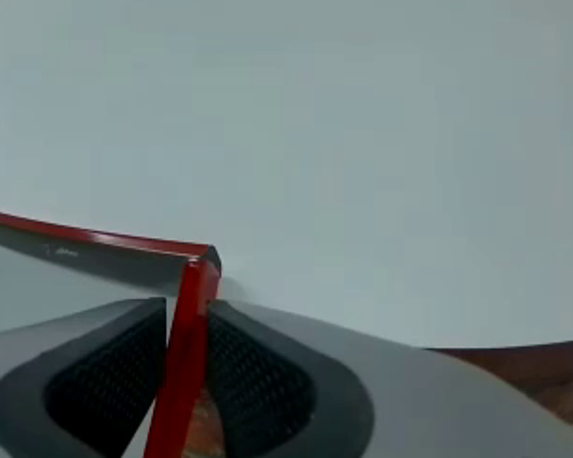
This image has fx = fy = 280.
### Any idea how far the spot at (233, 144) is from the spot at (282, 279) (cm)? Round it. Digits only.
8

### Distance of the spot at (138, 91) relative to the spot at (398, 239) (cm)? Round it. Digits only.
18

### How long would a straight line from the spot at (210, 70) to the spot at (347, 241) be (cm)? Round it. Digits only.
13

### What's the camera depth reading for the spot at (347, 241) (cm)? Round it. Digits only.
15

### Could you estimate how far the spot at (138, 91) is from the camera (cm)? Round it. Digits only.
16

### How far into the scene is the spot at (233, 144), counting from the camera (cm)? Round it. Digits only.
16

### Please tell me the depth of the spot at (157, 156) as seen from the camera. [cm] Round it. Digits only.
16

